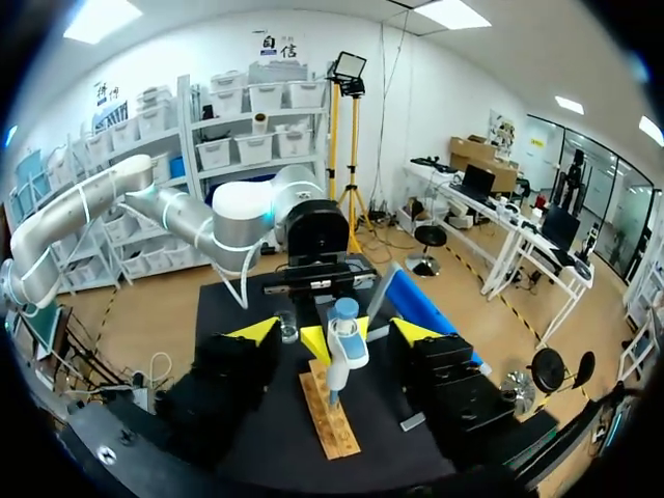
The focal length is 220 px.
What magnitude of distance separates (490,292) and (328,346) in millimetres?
2187

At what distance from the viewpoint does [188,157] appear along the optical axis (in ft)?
4.41

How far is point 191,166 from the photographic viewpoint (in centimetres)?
139.7

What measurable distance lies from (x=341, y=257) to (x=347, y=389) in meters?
0.41

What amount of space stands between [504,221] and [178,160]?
2661 mm

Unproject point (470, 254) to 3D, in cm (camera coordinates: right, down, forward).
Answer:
(157.0, 13.8, 222.9)

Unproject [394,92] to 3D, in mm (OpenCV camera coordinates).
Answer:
(705, -1822, 2142)

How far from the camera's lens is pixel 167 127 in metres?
1.25

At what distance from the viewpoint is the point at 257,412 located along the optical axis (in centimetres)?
38.7

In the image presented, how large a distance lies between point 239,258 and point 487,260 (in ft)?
8.57

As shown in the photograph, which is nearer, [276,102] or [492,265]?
[276,102]

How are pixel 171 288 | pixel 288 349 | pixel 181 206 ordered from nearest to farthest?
1. pixel 181 206
2. pixel 288 349
3. pixel 171 288

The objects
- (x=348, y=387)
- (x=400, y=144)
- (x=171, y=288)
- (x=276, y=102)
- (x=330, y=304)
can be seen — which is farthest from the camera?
(x=400, y=144)

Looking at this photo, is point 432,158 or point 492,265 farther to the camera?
point 432,158

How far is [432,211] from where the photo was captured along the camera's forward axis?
102.57 inches

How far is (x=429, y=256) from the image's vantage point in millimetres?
2191

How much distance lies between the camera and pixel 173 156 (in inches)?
61.81

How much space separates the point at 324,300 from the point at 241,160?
53.36 inches

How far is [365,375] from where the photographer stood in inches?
19.44

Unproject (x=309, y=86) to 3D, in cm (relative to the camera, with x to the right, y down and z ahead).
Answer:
(-21.4, -123.8, 140.8)

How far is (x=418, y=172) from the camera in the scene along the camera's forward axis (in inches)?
86.80

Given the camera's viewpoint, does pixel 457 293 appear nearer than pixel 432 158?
Yes

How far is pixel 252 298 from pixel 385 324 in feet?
1.50
